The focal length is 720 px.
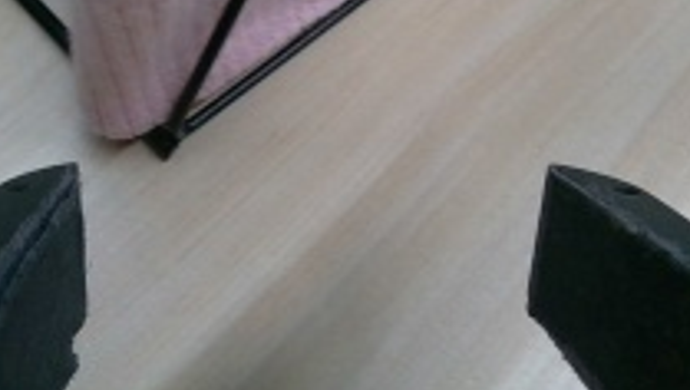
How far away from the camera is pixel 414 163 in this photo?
0.574 feet

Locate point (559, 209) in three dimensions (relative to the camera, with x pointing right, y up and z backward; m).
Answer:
(0.028, -0.002, -0.100)

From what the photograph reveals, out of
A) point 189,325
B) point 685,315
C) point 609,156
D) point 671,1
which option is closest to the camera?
point 685,315

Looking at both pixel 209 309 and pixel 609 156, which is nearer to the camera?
pixel 209 309

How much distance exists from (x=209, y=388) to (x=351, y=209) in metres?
0.051

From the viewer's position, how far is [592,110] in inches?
7.54

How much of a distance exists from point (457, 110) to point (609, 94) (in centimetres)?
4.2

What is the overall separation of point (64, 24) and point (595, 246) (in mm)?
132

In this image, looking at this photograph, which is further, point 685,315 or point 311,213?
point 311,213

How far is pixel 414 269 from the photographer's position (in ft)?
0.540

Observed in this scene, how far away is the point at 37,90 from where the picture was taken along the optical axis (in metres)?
0.161

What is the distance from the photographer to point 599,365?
0.306 ft

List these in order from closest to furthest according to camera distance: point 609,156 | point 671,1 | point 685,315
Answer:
point 685,315
point 609,156
point 671,1

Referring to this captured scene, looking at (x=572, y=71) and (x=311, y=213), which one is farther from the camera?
(x=572, y=71)

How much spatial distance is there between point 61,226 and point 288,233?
7.9 centimetres

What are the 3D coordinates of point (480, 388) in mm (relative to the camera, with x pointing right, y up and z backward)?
(28, -40, -157)

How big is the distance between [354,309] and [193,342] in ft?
0.116

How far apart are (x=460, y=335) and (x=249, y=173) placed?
0.192 ft

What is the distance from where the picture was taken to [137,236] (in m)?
0.153

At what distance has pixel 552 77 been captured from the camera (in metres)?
0.193

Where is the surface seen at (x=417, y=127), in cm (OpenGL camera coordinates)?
(1.7, 1.7, -17.9)

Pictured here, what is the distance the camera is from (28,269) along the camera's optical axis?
7.5 centimetres

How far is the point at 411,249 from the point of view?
166mm
